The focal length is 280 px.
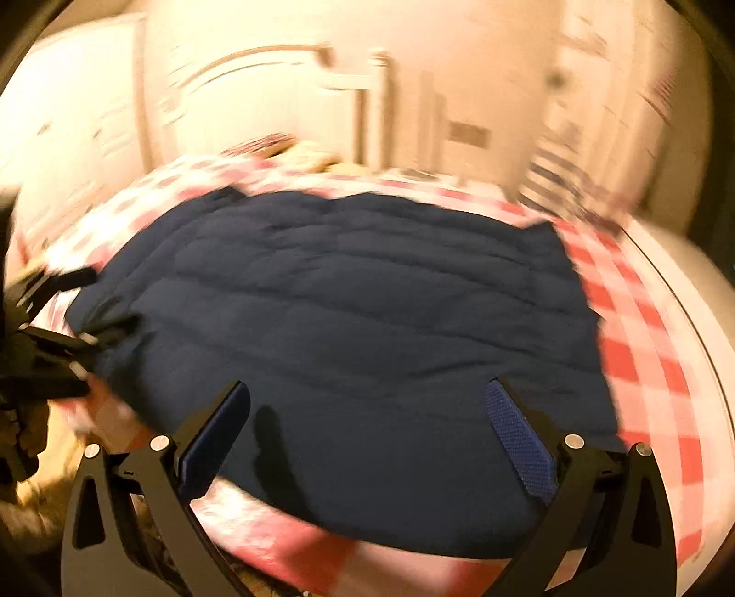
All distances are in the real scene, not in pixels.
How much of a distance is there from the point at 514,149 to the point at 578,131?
1.304 ft

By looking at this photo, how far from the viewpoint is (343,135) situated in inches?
43.48

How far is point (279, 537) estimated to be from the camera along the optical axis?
3.78 inches

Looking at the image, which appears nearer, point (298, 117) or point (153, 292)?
point (153, 292)

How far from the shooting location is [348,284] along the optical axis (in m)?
0.186

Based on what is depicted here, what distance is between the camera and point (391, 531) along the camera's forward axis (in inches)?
4.01

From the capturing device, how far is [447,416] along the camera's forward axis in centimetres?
15.0

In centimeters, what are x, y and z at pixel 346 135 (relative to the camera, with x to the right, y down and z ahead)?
(-10.1, -74.8, 110.1)

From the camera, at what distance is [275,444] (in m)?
0.132

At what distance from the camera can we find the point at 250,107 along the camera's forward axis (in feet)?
3.623

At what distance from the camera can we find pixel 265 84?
1007mm

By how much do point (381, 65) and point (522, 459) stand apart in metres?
1.266

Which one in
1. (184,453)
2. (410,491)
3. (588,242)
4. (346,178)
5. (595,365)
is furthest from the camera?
(346,178)

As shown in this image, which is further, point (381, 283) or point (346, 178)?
point (346, 178)

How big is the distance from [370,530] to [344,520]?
0.013 metres

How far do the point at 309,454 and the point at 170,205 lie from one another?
50.4 centimetres

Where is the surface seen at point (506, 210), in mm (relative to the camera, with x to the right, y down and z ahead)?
(253, -174, 460)
